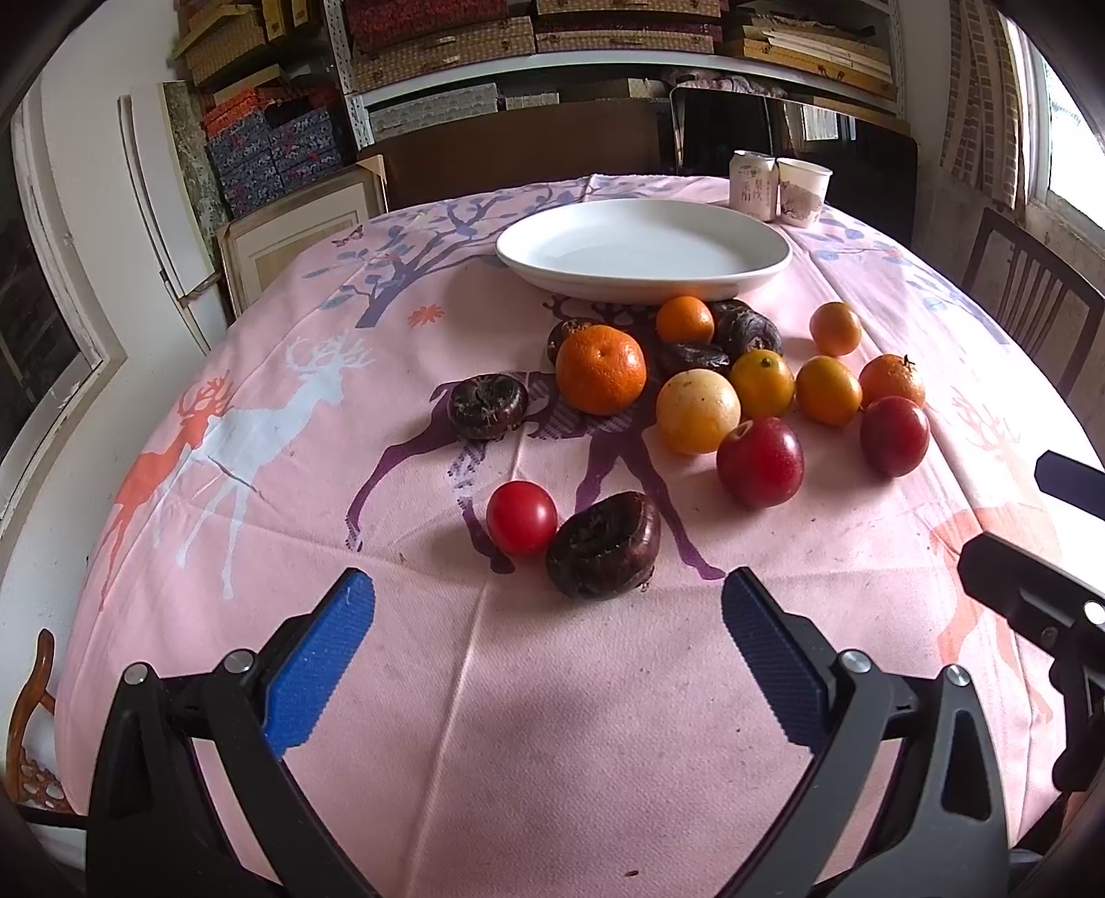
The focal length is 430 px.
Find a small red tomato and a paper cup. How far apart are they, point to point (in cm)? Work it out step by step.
Small red tomato: pixel (523, 519), depth ~ 15.9 cm
Paper cup: pixel (803, 182), depth ~ 36.4 cm
Difference across the image ~ 47.4 cm
Depth difference = 36.4 - 15.9 = 20.5 cm
Distance = sqrt(difference across the image**2 + depth difference**2) = sqrt(47.4**2 + 20.5**2) = 51.6 cm
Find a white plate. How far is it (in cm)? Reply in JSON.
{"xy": [608, 251], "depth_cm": 36.9}
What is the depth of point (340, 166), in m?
1.030
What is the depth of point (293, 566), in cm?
18.0
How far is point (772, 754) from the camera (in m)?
0.099
